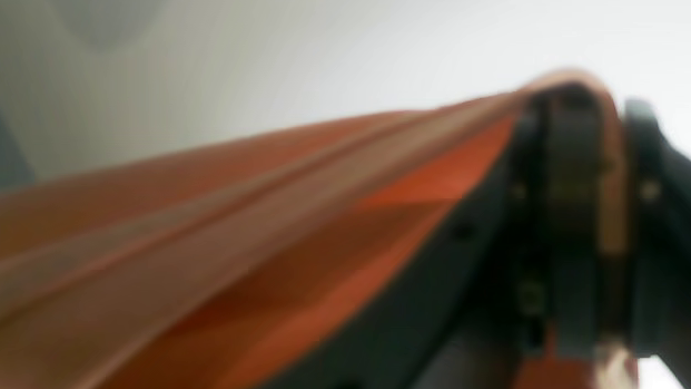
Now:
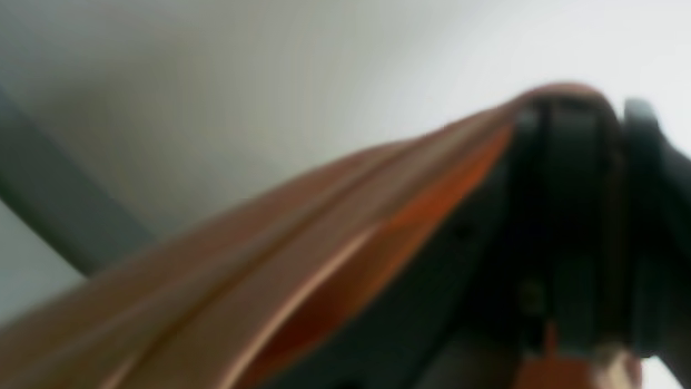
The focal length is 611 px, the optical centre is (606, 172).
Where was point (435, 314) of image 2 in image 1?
on the gripper
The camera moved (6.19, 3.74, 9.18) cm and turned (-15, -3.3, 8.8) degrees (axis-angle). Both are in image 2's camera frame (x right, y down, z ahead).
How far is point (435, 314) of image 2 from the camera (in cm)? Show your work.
Match in image 1: it moves with the camera, so can't triangulate
Depth ≈ 7.0 cm
